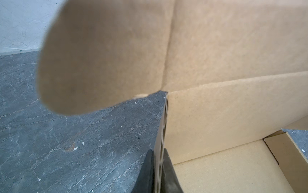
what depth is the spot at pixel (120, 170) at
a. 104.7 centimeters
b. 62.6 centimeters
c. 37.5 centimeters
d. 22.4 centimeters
d. 22.4 centimeters
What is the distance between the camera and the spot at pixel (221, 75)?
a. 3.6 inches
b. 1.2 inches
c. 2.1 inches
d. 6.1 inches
c. 2.1 inches
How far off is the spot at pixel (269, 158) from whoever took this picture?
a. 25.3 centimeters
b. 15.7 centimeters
a. 25.3 centimeters
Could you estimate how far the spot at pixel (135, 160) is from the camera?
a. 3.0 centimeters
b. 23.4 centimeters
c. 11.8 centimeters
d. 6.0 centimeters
b. 23.4 centimeters
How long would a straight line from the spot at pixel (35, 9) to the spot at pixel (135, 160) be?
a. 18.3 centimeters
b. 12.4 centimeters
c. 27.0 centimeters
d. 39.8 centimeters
d. 39.8 centimeters
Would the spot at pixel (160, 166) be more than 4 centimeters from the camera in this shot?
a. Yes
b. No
a. Yes
